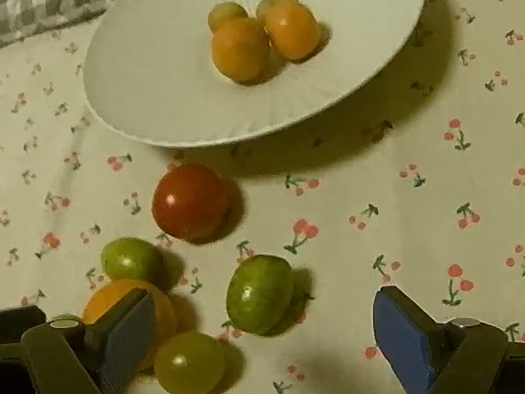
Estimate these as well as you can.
How wide is the red tomato located at (x=190, y=200) where the fingers would close on it? Answer in a sentence.

The red tomato located at (x=190, y=200) measures 3.7 centimetres across.

How wide is the green fruit located at (x=258, y=300) where the fingers would close on it? Answer in a sentence.

The green fruit located at (x=258, y=300) measures 2.7 centimetres across.

The green lime located at (x=190, y=362) and the white ribbed plate located at (x=150, y=80): distance? Answer in a sentence.

The estimated distance from the white ribbed plate located at (x=150, y=80) to the green lime located at (x=190, y=362) is 18.1 centimetres.

I'd like to know which is nearer the camera: the red tomato located at (x=190, y=200) or the green fruit located at (x=258, y=300). Answer in a sentence.

For the red tomato located at (x=190, y=200) versus the green fruit located at (x=258, y=300), closer to the camera is the green fruit.

